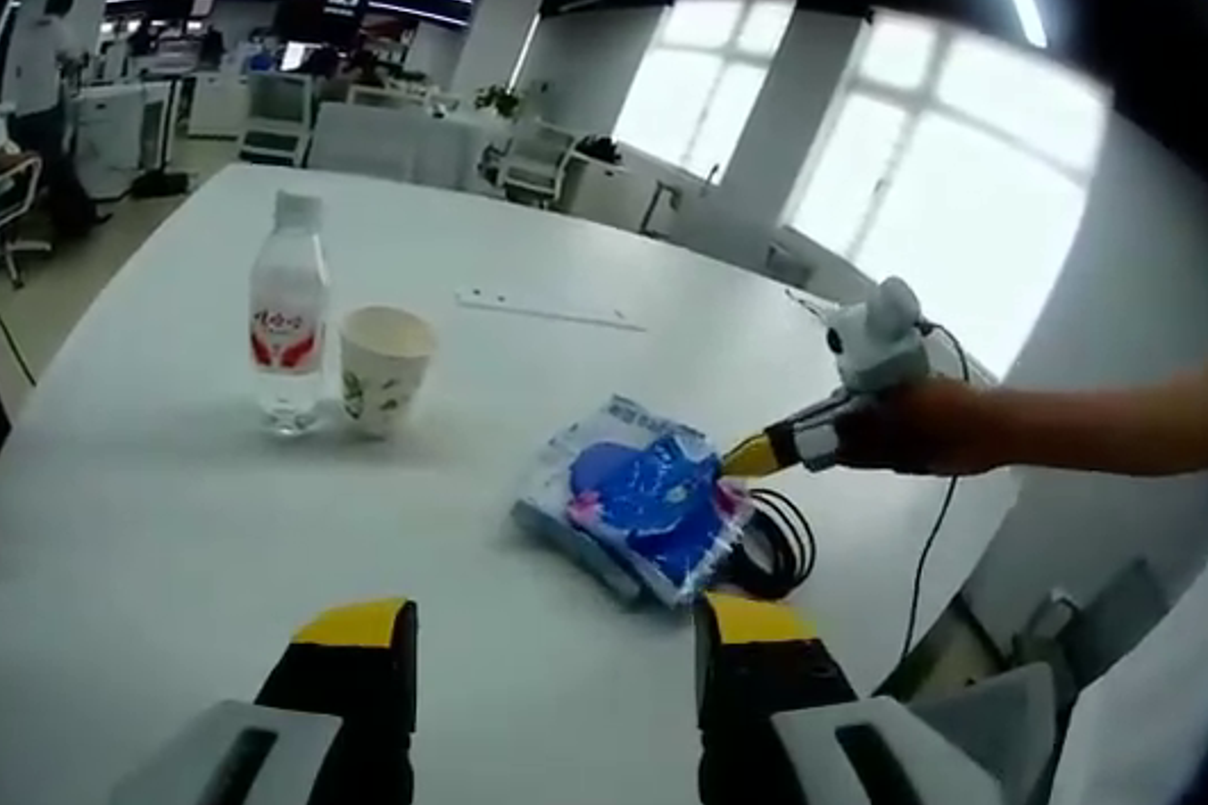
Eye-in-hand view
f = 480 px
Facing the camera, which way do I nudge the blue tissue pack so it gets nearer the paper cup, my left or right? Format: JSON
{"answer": "right"}

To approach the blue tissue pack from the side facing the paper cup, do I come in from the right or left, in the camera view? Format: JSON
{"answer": "left"}

